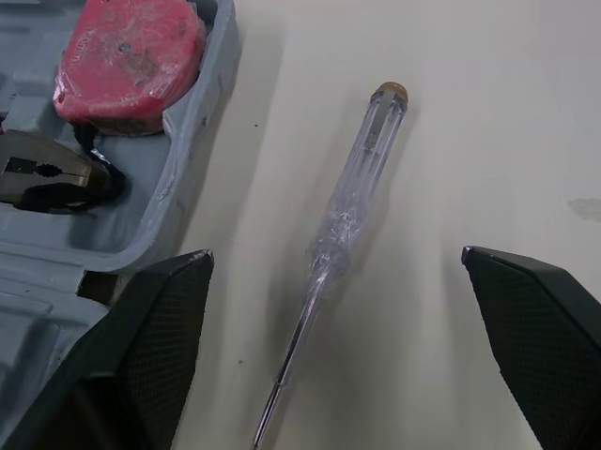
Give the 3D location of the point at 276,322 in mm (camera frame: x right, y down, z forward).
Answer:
(-8, 30, 114)

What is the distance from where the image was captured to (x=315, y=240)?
4.77 inches

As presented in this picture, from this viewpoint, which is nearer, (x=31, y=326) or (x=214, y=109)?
(x=31, y=326)

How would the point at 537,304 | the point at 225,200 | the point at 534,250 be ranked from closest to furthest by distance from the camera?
the point at 537,304 < the point at 534,250 < the point at 225,200

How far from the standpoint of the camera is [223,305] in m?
0.12

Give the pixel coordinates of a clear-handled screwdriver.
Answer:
(352, 212)

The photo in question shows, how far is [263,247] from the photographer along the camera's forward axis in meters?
0.12

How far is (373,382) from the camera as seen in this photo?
0.344 feet

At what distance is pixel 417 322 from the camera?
109mm

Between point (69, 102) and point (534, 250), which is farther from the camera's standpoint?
point (69, 102)

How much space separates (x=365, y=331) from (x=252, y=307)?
36mm

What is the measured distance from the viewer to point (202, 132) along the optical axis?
13.4cm

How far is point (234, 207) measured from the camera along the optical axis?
0.429 feet

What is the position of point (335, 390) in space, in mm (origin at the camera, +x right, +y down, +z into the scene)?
(10, 47, 105)

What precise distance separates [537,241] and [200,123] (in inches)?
4.59

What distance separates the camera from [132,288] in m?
0.07

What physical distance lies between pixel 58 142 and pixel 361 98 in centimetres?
11.6

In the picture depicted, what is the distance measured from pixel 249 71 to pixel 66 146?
7.7cm
